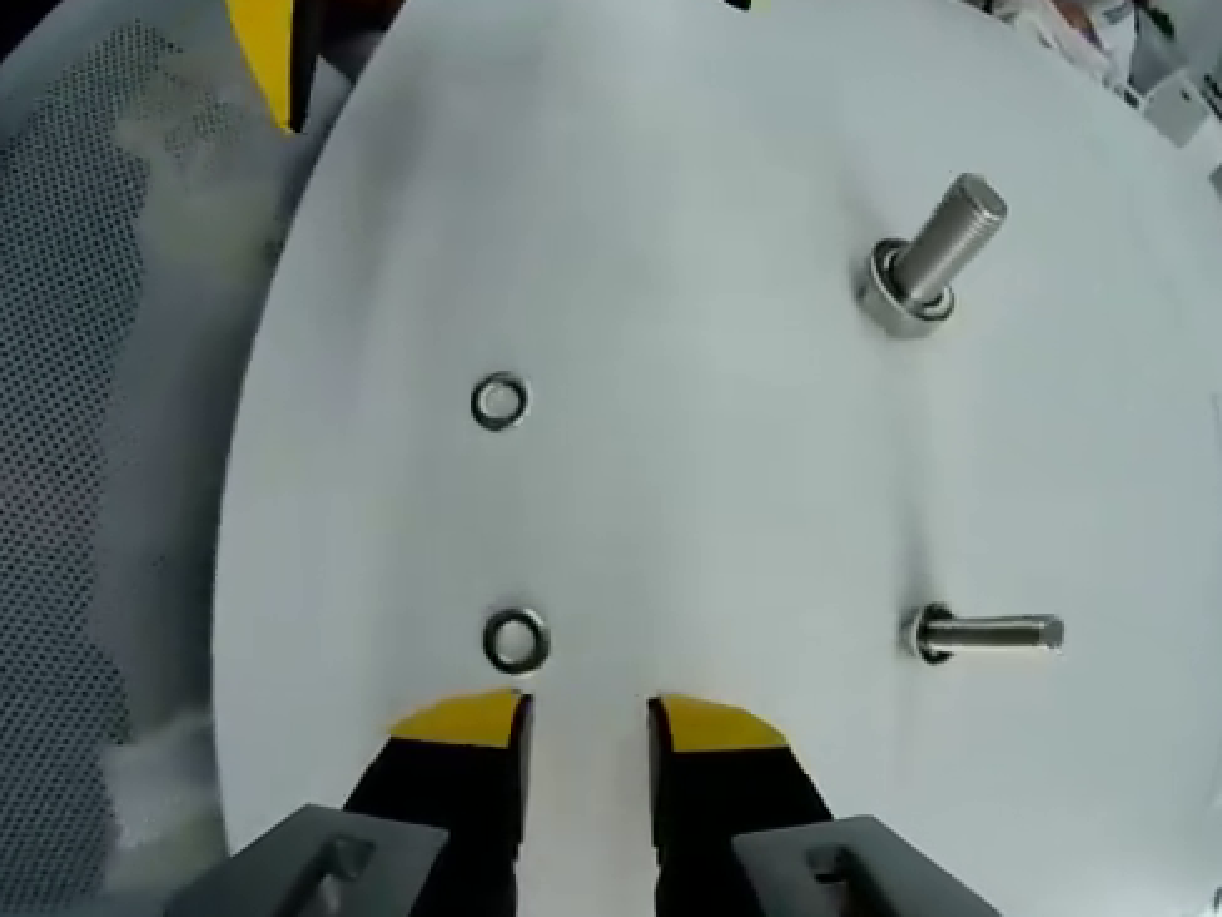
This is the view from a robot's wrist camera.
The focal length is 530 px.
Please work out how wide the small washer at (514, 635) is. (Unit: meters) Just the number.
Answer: 0.019
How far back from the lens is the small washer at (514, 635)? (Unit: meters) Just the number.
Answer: 0.144
